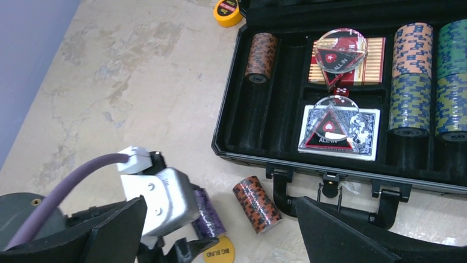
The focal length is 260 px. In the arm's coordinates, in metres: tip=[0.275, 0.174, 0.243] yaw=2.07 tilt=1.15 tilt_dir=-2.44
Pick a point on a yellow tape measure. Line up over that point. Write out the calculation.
Yellow tape measure: pixel (228, 9)
Going straight down, the gripper lands at: (292, 221)
Error right in the image ≈ -0.072 m
Error up in the image ≈ 0.367 m
Image right, in the arm's axes = (cos(yaw), sin(yaw)) = (cos(2.07), sin(2.07)) = (-0.479, 0.878)
Image up, in the arm's axes = (-sin(yaw), cos(yaw)) = (-0.878, -0.479)
Move = error right × image right + error up × image up = -0.072 × (-0.479, 0.878) + 0.367 × (-0.878, -0.479) = (-0.288, -0.239) m
Target = tip + move = (0.275, 0.174) + (-0.288, -0.239) = (-0.013, -0.065) m
Length of the move = √((-0.288)² + (-0.239)²) = 0.374 m
Lined up before moving (within 0.02 m)? 0.374 ≥ 0.02, so no
